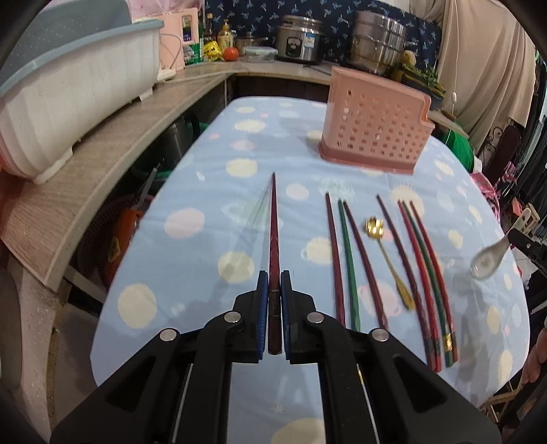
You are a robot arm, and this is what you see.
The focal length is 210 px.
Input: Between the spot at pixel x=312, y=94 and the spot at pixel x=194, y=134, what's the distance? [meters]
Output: Estimated: 0.484 m.
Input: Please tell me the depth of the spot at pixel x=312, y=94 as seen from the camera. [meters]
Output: Close to 0.722 m.
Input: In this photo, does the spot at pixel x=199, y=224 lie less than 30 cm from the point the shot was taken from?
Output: yes
